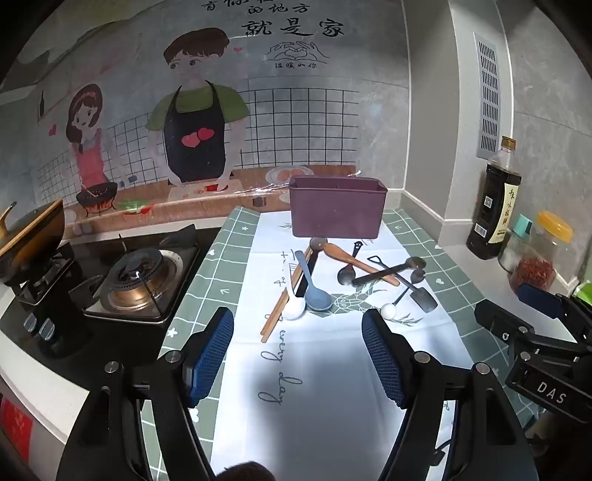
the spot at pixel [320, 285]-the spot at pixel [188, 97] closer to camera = spot at pixel [320, 285]
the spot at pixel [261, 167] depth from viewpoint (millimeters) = 521
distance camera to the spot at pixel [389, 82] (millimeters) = 413
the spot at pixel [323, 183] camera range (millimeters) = 470
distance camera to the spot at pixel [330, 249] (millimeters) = 393
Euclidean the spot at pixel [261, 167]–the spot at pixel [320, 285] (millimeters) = 334
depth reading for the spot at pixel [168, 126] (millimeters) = 435
